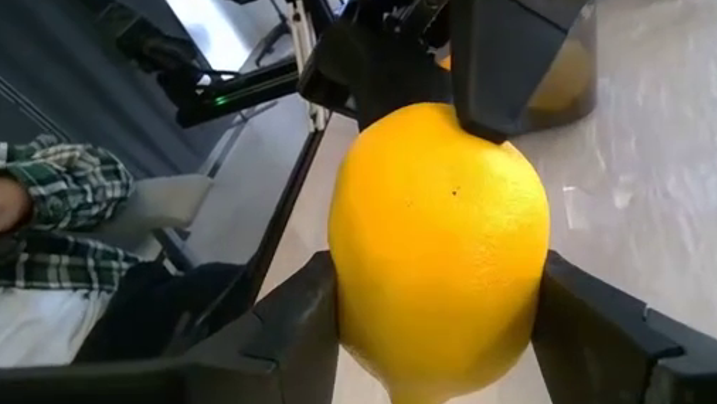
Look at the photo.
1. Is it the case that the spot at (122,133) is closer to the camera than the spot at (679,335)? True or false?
false
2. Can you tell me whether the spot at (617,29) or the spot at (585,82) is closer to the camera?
The spot at (585,82) is nearer the lens.
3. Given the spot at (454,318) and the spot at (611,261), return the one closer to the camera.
The closer one is the spot at (454,318).
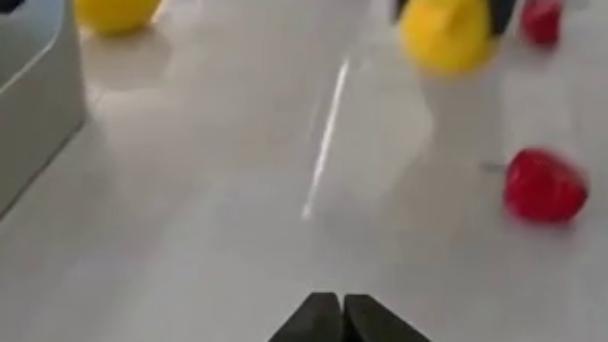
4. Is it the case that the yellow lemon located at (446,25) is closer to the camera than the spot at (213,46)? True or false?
true
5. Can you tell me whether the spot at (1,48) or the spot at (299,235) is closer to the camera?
The spot at (299,235) is nearer the lens.
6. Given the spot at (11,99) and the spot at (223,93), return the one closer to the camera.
The closer one is the spot at (11,99).
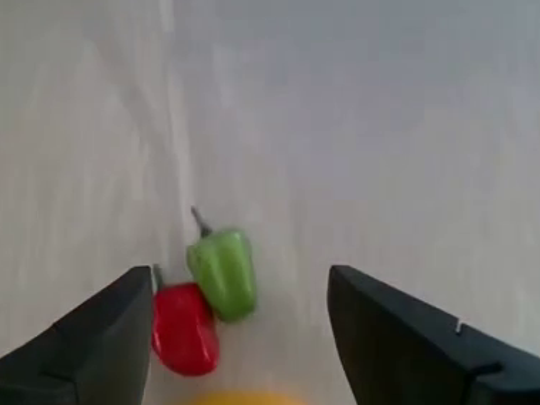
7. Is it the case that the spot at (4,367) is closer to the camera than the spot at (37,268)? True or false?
true
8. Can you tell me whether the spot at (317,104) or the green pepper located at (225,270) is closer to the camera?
The green pepper located at (225,270) is nearer the lens.
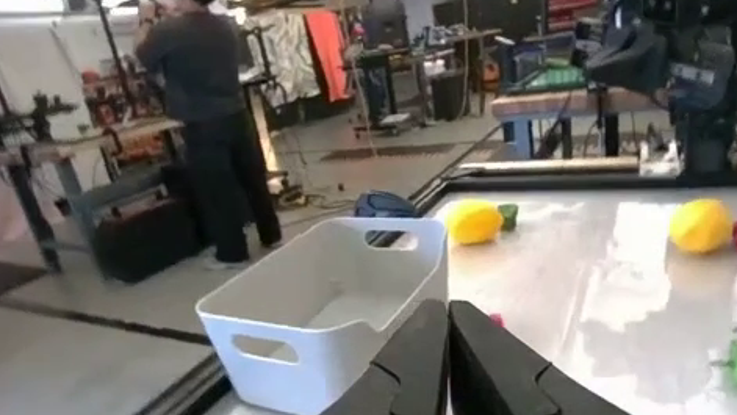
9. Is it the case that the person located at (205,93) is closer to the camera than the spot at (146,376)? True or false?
false
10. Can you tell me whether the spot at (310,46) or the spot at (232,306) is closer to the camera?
The spot at (232,306) is nearer the lens.
